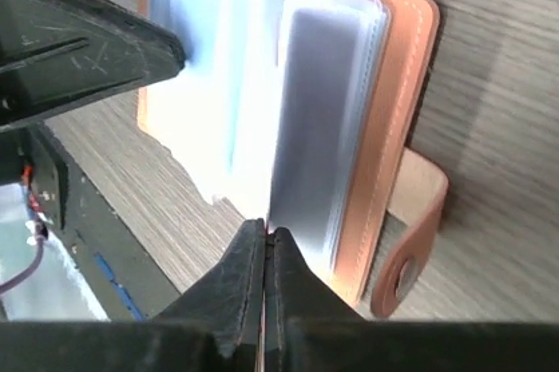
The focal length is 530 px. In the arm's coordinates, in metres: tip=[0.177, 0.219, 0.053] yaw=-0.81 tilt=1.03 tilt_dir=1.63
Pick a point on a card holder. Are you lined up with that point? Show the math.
Card holder: pixel (286, 113)
Where the gripper would land if lowered vertically: (347, 210)
Offset right in the picture ~ -0.026 m
Offset up in the picture ~ 0.029 m
Picture right, in the arm's axes = (cos(yaw), sin(yaw)) = (cos(-0.81), sin(-0.81)) = (0.689, -0.724)
Picture up, in the arm's axes = (-sin(yaw), cos(yaw)) = (0.724, 0.689)
Move = offset right * picture right + offset up * picture up = -0.026 * (0.689, -0.724) + 0.029 * (0.724, 0.689) = (0.003, 0.039) m
Target = tip + move = (0.177, 0.219) + (0.003, 0.039) = (0.180, 0.258) m
Length of the move = sqrt(0.003**2 + 0.039**2) = 0.039 m
Lined up (within 0.02 m)? 0.039 >= 0.02, so no
